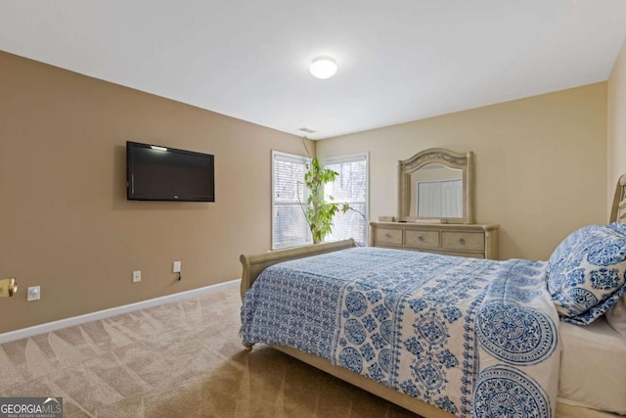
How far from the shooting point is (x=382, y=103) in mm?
3537

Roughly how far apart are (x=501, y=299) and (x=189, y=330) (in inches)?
99.6

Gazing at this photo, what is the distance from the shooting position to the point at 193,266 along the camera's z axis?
3715 millimetres

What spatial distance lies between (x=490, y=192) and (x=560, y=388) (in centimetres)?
289

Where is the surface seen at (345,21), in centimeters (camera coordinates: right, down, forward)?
(23, -131, 201)

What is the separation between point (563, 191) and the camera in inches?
124

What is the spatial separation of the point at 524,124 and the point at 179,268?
14.7 ft

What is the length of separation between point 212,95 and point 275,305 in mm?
2547

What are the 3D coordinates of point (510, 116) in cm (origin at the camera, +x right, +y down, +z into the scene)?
(236, -110, 345)

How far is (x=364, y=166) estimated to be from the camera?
189 inches

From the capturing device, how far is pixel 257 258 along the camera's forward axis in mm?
2299

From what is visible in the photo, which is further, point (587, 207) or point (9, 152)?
point (587, 207)

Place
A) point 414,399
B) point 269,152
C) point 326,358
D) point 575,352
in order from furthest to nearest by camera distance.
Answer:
point 269,152 > point 326,358 > point 414,399 > point 575,352

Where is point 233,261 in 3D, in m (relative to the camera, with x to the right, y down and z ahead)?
(-1.16, 0.77, 4.19)

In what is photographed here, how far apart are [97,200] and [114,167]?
1.25 ft

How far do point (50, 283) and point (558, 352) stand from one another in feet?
12.3

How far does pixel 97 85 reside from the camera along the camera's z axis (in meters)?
2.94

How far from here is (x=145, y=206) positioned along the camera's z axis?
10.8 feet

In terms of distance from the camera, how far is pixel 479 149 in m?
3.68

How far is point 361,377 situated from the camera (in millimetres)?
1636

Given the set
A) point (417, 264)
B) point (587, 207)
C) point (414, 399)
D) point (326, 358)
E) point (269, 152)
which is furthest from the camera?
point (269, 152)

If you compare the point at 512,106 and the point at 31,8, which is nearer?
the point at 31,8

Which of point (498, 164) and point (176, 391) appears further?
point (498, 164)
